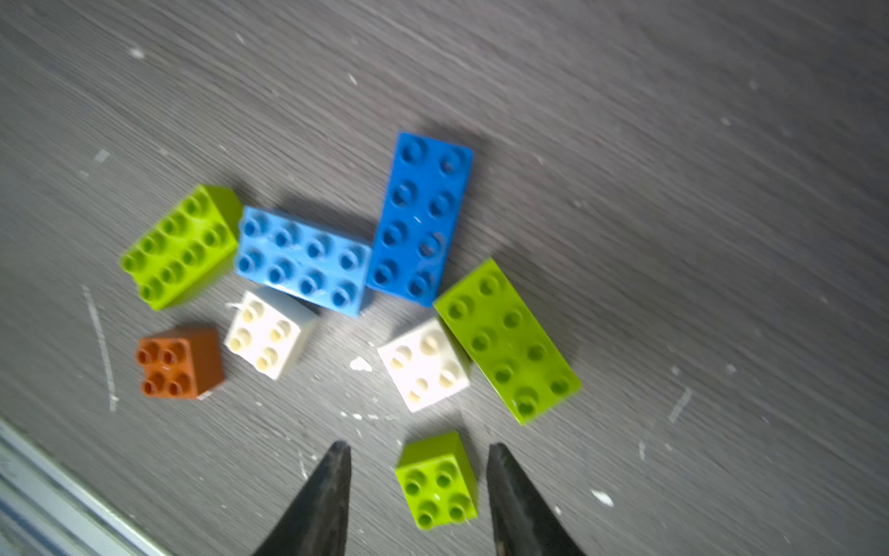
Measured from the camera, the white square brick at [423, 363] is 138 millimeters away.
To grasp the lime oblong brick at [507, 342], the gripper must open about 29 millimeters.
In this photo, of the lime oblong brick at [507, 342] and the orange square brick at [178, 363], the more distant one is the orange square brick.
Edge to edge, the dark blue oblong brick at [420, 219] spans 31 millimeters.
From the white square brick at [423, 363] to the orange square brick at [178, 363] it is 131 millimeters.
